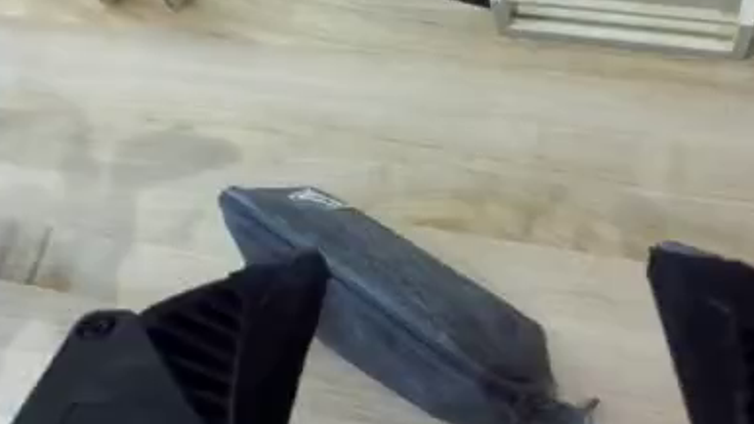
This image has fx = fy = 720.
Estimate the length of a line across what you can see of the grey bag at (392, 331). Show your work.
Actual span ≈ 8.0 cm
Endpoints: (367, 371), (437, 261)
Span in pixels = √((437 - 367)² + (371 - 261)²) = 130 px
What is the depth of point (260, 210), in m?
0.416
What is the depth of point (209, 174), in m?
0.543
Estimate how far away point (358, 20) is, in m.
0.575
